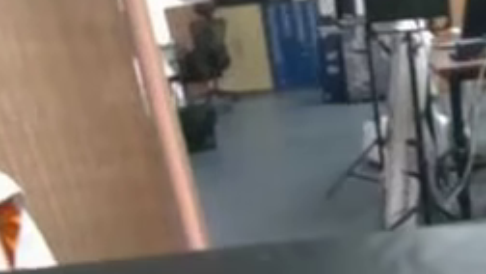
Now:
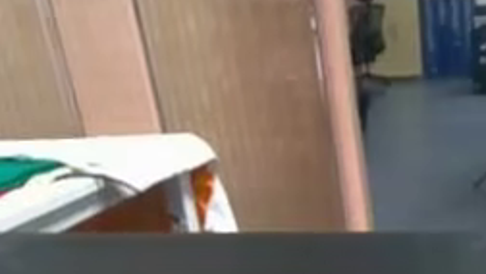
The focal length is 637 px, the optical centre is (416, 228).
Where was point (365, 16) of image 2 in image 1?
[206, 31]
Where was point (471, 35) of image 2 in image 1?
[318, 45]
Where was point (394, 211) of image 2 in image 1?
[247, 226]
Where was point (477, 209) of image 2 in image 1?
[329, 218]
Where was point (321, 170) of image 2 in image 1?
[154, 193]
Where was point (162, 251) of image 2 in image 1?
out of view
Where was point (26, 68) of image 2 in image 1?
out of view
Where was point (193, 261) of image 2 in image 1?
out of view
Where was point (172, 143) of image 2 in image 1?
out of view
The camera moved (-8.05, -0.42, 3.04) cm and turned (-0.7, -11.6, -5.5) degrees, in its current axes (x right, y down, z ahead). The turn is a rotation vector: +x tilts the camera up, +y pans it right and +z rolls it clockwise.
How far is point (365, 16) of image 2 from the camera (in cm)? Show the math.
Match in image 1: (206, 31)
Lens distortion: small
Corrected for the turn = (206, 31) rotated by (0.7, 11.6, 5.5) degrees = (360, 18)
Parallax in x = 360 - 365 = -5 px, too small to triangulate
Estimated depth ~ 607.7 cm
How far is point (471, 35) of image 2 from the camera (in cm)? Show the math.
Match in image 1: (318, 45)
Lens distortion: small
Corrected for the turn = (318, 45) rotated by (0.7, 11.6, 5.5) degrees = (466, 36)
Parallax in x = 466 - 471 = -5 px, too small to triangulate
Estimated depth ~ 630.3 cm
